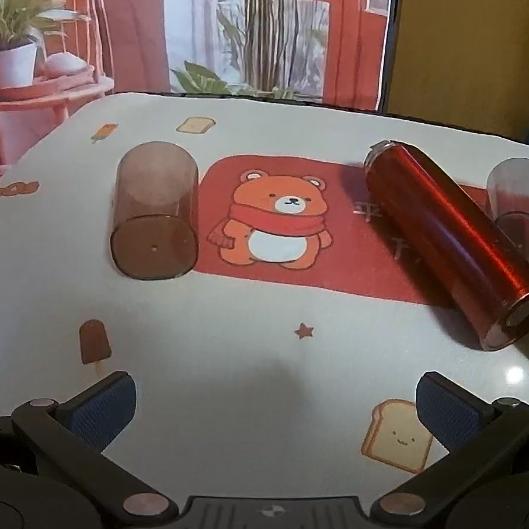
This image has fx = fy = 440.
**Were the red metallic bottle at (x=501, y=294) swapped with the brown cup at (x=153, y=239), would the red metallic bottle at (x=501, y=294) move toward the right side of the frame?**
No

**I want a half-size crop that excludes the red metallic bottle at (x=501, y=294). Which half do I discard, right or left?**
Right

